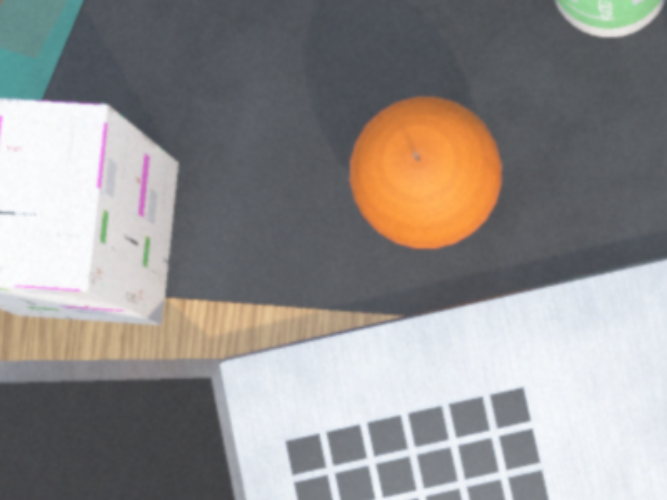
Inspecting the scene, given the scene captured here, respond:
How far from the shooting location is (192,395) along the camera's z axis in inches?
35.86

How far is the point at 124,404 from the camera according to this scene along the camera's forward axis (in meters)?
0.869

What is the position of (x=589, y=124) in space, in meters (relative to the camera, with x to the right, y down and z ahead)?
(0.119, -0.059, 0.939)

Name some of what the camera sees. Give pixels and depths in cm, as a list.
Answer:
- box (50,210): 83.6 cm

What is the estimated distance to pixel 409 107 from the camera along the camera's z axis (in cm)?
89.8

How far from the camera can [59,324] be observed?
962mm

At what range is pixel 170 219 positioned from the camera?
958 mm

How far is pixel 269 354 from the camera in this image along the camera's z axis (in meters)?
0.933

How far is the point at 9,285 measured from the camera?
835mm

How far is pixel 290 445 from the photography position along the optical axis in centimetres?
92.4
